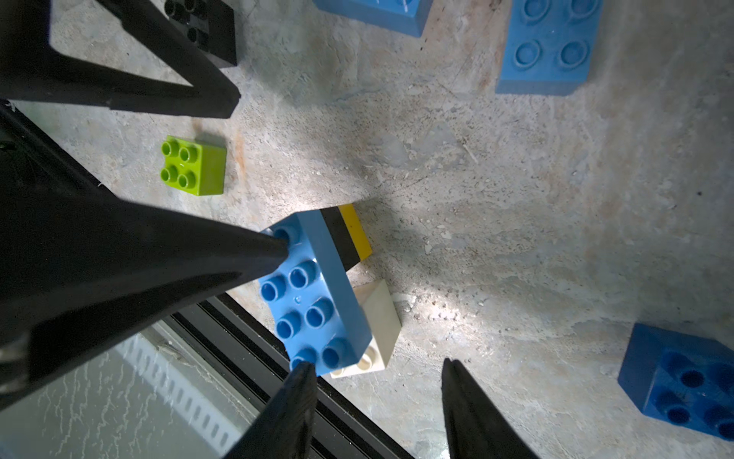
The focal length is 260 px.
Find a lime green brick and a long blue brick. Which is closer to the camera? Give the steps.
Lime green brick: pixel (194, 165), depth: about 16.3 cm
Long blue brick: pixel (318, 293), depth: about 10.7 cm
Depths: 10.7 < 16.3
Closer to the camera: long blue brick
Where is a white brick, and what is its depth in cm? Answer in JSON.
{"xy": [379, 314], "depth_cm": 13.9}
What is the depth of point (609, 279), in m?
0.126
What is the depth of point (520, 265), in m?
0.136
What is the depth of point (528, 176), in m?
0.128
